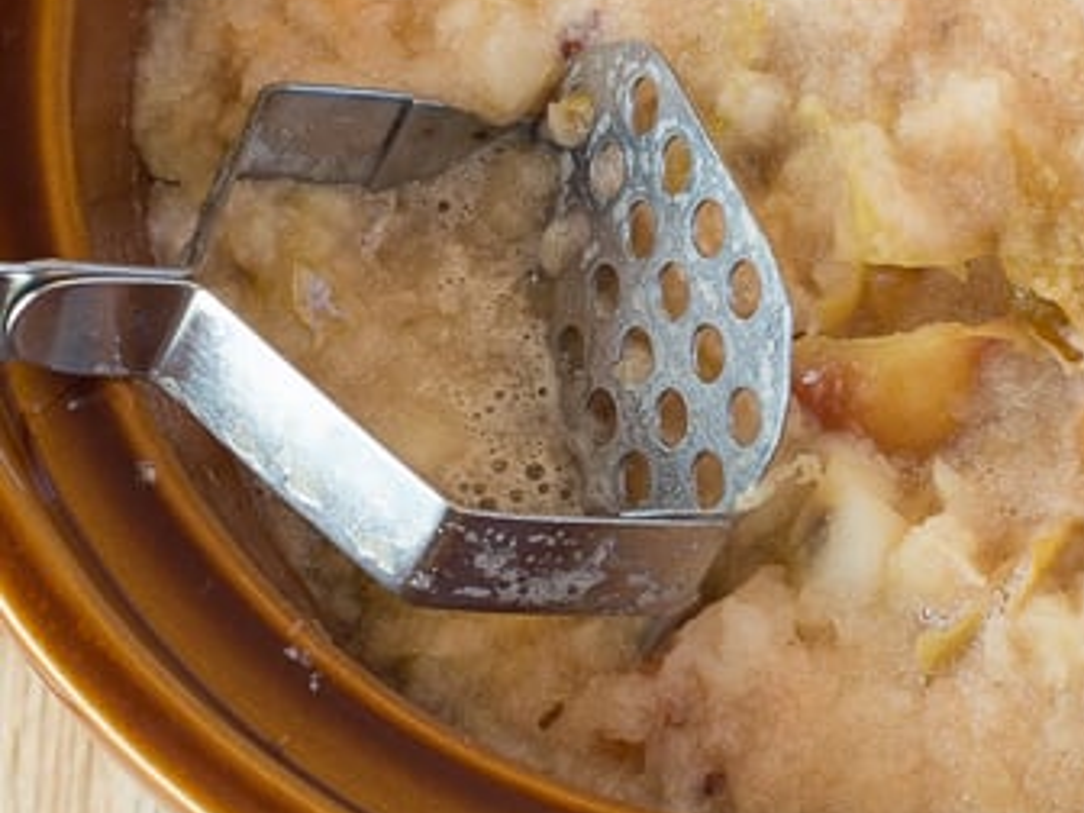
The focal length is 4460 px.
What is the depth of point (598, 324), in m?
0.668
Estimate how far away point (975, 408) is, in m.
0.665
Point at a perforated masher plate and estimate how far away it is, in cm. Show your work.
Position in the image: (659, 298)
Edges: (621, 43), (692, 511)
Size in pixels = √((692 - 621)² + (511 - 43)²) = 473 px
Physical size ≈ 7.0 cm
Distance = focal length · physical size / size in pixels = 4460 · 7.0 / 473 = 66.0 cm
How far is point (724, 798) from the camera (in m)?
0.638
